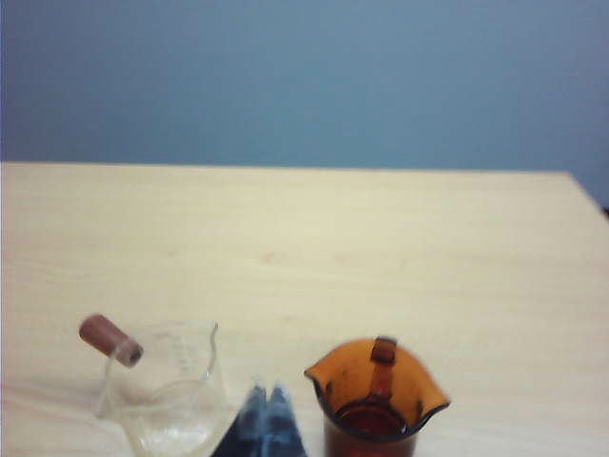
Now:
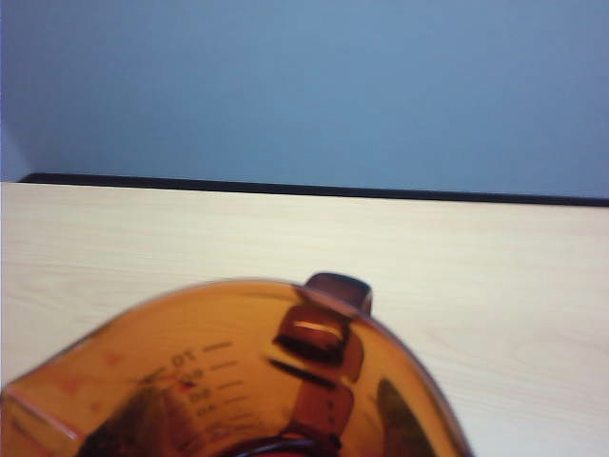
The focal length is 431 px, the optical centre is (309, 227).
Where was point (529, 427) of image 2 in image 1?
[422, 314]
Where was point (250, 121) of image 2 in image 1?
[166, 90]
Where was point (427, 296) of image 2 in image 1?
[336, 235]
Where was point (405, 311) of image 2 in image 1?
[319, 247]
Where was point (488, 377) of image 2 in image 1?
[389, 285]
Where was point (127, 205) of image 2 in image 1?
[28, 176]
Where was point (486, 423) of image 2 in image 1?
[390, 315]
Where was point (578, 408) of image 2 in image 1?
[457, 299]
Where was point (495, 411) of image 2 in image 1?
[396, 307]
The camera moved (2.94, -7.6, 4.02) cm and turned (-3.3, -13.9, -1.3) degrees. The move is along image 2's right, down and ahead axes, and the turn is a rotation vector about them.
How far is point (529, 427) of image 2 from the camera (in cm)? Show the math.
Same point in image 1: (422, 314)
Lens distortion: small
With the camera's turn undone = (422, 314) rotated by (3.3, 13.9, 1.3) degrees = (540, 300)
Parallax in y = 300 - 427 = -127 px
Pixels from centre = 300 - 227 = 73 px
Depth = (focal length * move down - pixels from centre * move ahead) / parallax = (431 * (-7.6) - 73 * 4.02) / (-127) = (-3275.6 - 293.46) / (-127) = -3569.06 / (-127) = 28.1 cm
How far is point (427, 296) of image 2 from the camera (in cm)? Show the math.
Same point in image 1: (336, 235)
Lens distortion: small
With the camera's turn undone = (336, 235) rotated by (3.3, 13.9, 1.3) degrees = (445, 212)
Parallax in y = 212 - 296 = -84 px
Pixels from centre = 212 - 227 = -15 px
Depth = (focal length * move down - pixels from centre * move ahead) / parallax = (431 * (-7.6) - (-15) * 4.02) / (-84) = (-3275.6 - (-60.3)) / (-84) = -3215.3 / (-84) = 38.3 cm
